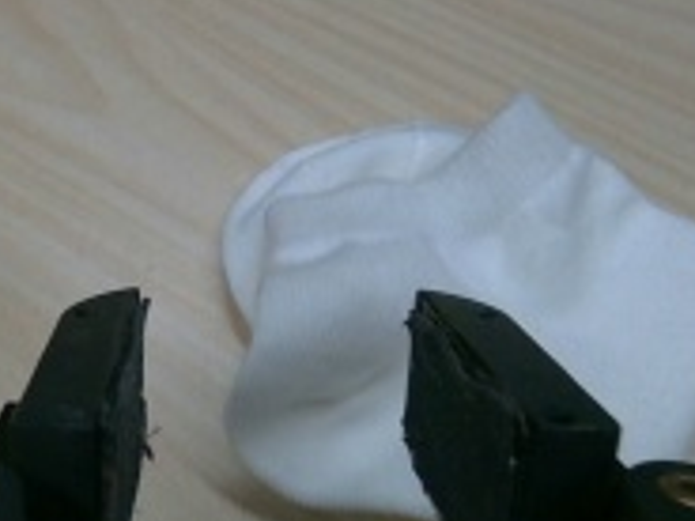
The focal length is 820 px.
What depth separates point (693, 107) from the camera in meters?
0.213

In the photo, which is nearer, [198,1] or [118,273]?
[118,273]

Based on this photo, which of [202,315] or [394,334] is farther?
[202,315]

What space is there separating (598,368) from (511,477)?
8.6 centimetres

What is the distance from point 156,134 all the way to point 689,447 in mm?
127

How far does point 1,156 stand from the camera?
7.21 inches

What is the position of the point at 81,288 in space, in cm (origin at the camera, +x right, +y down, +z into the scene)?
(-5.6, 0.6, 16.6)

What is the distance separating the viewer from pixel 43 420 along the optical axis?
0.068m

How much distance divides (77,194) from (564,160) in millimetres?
102

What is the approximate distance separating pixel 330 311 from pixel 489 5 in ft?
0.403

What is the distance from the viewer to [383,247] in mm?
150

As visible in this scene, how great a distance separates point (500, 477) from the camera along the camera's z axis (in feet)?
0.245

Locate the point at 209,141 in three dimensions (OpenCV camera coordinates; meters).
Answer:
(-0.033, -0.028, 0.192)

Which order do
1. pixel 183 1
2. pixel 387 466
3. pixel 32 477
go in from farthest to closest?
1. pixel 183 1
2. pixel 387 466
3. pixel 32 477

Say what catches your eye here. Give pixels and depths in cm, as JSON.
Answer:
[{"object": "crumpled sock", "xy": [349, 330], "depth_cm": 13.9}]

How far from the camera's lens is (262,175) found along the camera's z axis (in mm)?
182

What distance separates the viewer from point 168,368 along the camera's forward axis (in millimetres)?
158

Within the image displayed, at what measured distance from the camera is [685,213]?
194 millimetres
